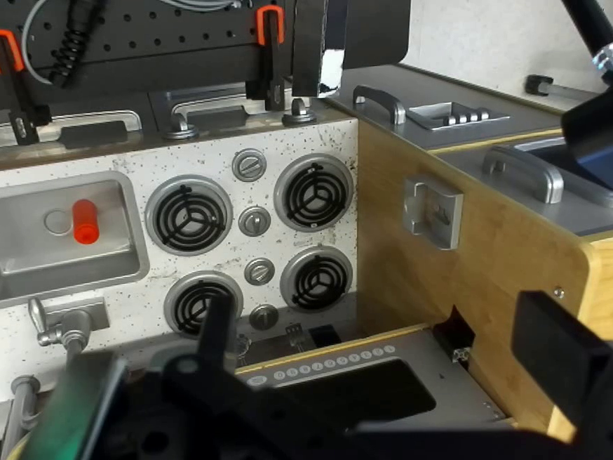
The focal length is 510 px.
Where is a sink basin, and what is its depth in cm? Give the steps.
Pixel: (27, 260)
Opposite edges: (34, 183), (57, 295)
Apparent size = √((57 − 34)² + (295 − 183)²) = 114 px
Physical size ≈ 16.3 cm
Distance from the camera = focal length × physical size / apparent size = 510 × 16.3 / 114 = 72.9 cm
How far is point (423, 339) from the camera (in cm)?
63.2
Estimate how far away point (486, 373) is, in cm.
54.8
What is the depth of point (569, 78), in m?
1.353
